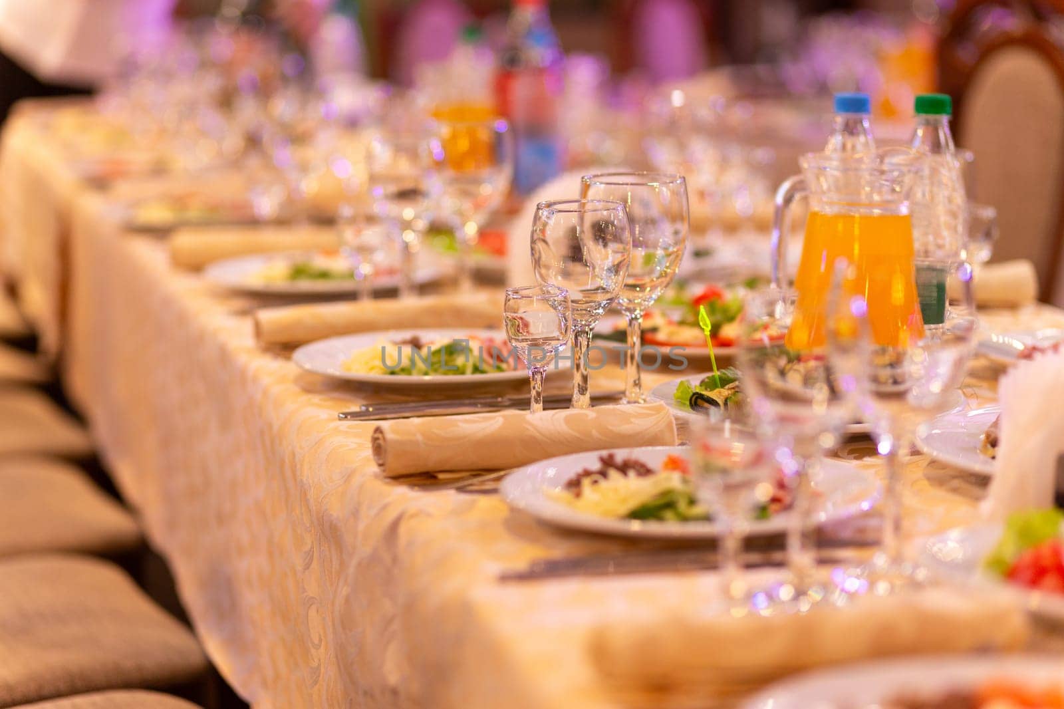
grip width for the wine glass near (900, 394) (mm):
73
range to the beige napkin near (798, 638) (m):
1.037
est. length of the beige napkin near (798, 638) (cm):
22.4
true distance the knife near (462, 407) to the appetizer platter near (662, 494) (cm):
32.7
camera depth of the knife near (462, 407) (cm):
156.3
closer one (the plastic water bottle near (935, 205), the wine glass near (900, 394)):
wine glass
